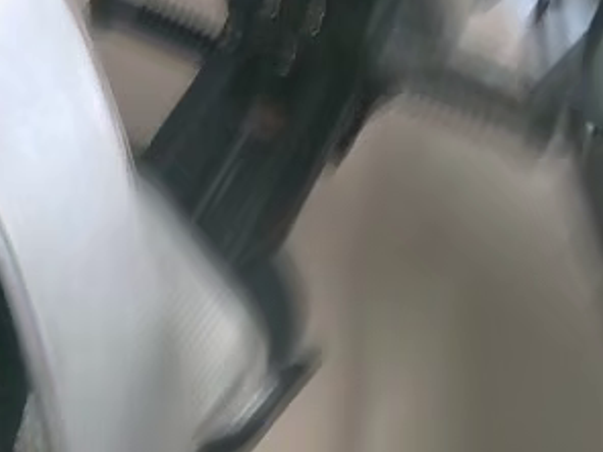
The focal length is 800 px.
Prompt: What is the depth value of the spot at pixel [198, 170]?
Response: 16.5 cm

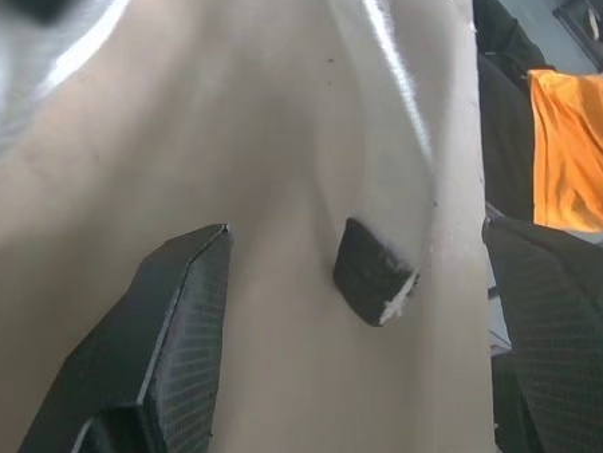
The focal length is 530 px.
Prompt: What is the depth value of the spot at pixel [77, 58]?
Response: 10.5 cm

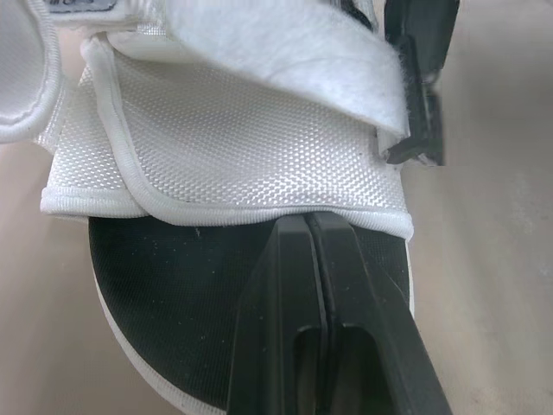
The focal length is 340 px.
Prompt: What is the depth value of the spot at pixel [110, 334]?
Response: 9.6 cm

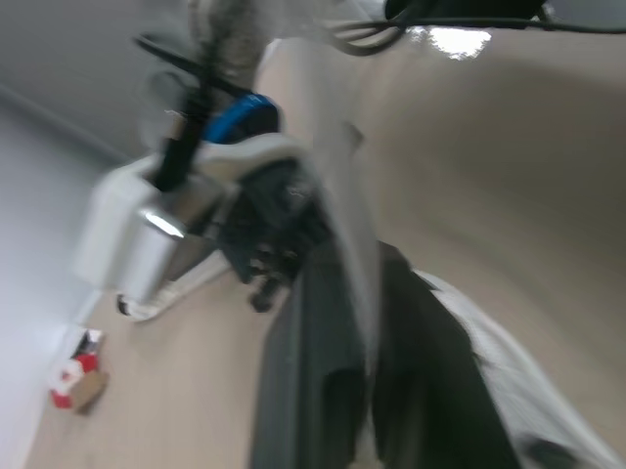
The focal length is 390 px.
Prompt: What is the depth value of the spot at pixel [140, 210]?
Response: 11.7 cm

